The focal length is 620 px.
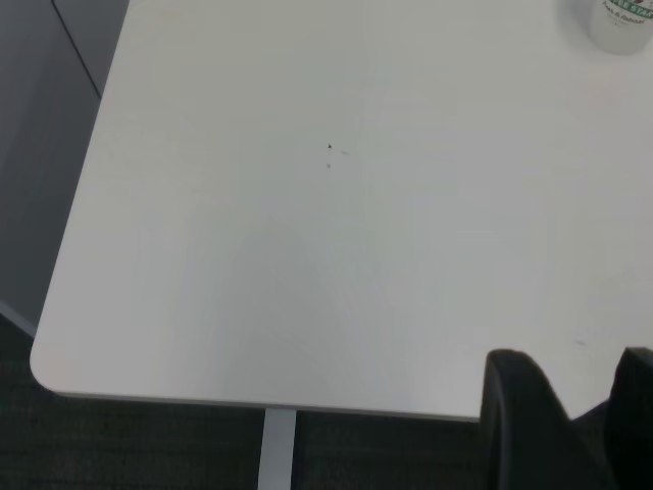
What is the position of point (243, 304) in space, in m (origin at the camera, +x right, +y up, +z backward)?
(-0.072, -0.042, -0.500)

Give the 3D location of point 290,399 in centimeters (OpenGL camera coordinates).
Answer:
(-3.2, -11.0, -46.8)

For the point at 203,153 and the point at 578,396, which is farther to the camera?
the point at 203,153

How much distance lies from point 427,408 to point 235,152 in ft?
0.911

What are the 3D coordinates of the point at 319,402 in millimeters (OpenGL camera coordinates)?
(-10, -112, -467)

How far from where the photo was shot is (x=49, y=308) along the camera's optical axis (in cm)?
50.2

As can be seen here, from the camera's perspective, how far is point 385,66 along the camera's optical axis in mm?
604

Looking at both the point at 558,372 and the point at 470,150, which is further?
the point at 470,150

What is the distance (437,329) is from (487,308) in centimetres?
4.4

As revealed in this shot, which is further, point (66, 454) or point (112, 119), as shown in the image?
point (66, 454)

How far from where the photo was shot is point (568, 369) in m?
0.475

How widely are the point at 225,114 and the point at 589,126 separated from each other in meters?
0.331

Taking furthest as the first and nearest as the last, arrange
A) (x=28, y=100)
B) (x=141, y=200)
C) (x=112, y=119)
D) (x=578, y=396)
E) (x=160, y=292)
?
(x=28, y=100) > (x=112, y=119) > (x=141, y=200) > (x=160, y=292) > (x=578, y=396)

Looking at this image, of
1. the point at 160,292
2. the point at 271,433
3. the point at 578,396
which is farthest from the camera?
the point at 271,433

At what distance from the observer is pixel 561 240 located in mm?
522

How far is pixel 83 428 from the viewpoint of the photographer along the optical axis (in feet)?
4.313

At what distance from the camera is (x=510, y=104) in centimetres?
58.3

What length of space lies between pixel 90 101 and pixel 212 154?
2.154 ft

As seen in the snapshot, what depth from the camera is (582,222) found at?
529 mm

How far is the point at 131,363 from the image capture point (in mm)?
482

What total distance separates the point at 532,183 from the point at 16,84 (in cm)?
71.1

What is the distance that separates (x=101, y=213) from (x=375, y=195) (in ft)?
0.773

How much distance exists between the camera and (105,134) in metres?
0.573
